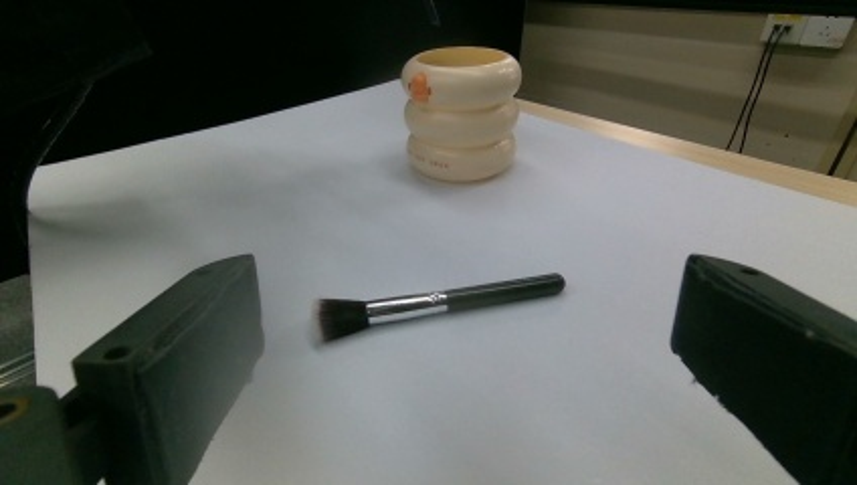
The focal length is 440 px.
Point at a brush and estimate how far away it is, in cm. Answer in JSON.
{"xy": [346, 316], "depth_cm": 24.2}
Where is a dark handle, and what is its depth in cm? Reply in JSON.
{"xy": [496, 294], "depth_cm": 25.6}
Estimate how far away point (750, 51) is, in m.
1.174
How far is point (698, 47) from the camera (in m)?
1.255
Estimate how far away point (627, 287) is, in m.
0.266
